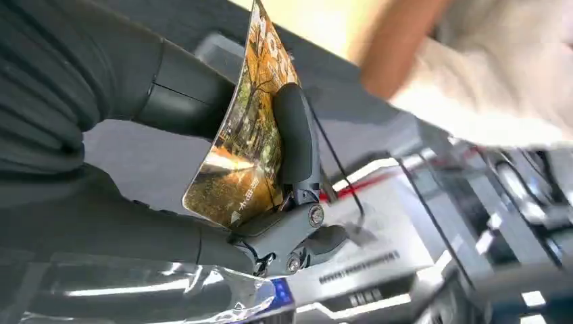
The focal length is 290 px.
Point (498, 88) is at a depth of 627 mm.
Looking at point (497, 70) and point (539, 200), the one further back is point (539, 200).
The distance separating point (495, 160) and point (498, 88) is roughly 1206 mm.
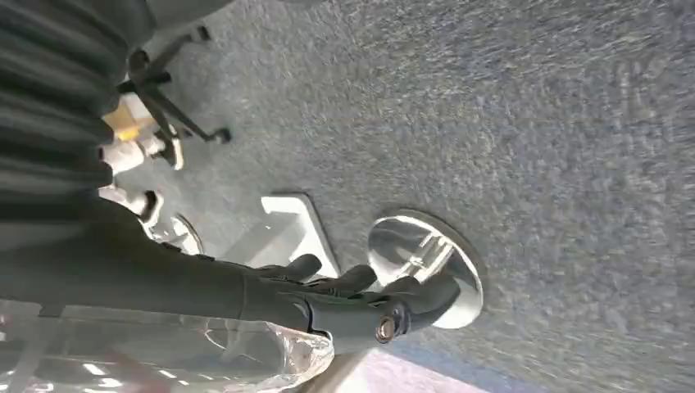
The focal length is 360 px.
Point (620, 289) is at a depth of 596 mm.
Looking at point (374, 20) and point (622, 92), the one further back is point (374, 20).
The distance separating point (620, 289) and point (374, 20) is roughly 641 mm.
